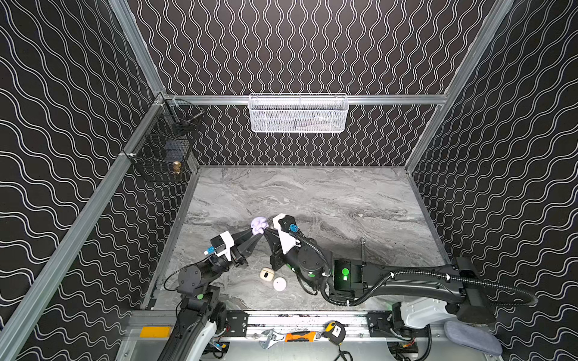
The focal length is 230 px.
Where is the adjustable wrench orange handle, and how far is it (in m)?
(292, 336), 0.730 m
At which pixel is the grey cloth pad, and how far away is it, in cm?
(473, 337), 71.6 cm
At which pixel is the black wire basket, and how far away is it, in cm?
(163, 152), 97.7 cm
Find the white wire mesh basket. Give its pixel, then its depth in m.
(302, 113), 1.039 m
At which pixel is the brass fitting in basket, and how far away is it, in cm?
(176, 164), 83.3 cm
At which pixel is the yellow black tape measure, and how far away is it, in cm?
(335, 332), 72.0 cm
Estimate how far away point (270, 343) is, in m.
0.720
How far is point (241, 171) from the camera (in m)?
1.215
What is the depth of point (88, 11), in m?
0.607
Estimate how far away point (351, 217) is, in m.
1.037
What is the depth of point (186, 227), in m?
0.999
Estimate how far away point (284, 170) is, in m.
1.228
